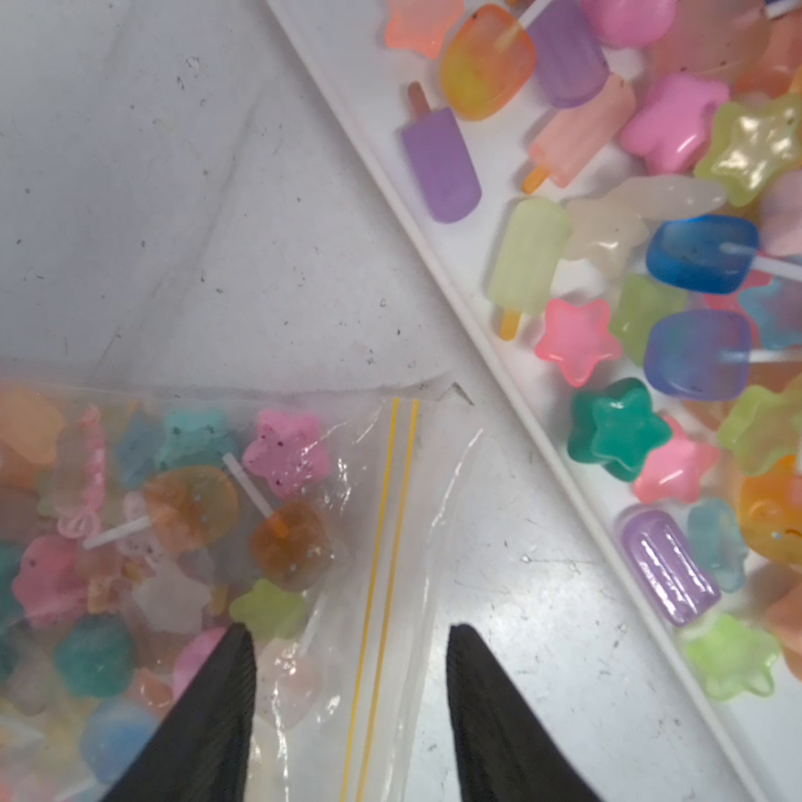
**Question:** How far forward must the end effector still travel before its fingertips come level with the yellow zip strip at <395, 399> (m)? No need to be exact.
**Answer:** Roughly 0.05 metres ahead of the tips.

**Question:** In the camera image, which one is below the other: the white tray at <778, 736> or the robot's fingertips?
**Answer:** The white tray at <778, 736> appears below the robot's fingertips in the camera image.

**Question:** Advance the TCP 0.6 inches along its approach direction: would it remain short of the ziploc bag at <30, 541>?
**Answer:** yes

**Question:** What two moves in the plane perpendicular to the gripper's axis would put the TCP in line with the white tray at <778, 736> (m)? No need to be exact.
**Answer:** The in-plane displacement from the gripper axis to the white tray at <778, 736> amounts to 0.11 metres to the right and 0.04 metres down.

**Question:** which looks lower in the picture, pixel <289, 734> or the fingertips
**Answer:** In the picture, pixel <289, 734> appears lower than the fingertips.

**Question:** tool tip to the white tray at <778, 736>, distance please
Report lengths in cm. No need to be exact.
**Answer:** About 12 centimetres.

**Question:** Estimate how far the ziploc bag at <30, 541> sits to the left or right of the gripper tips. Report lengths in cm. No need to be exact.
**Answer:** 9 centimetres to the left, roughly.

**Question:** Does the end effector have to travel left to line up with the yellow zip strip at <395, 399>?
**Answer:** no

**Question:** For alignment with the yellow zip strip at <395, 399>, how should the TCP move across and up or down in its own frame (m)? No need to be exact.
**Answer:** Go 0.01 metres to the right and 0.03 metres up.

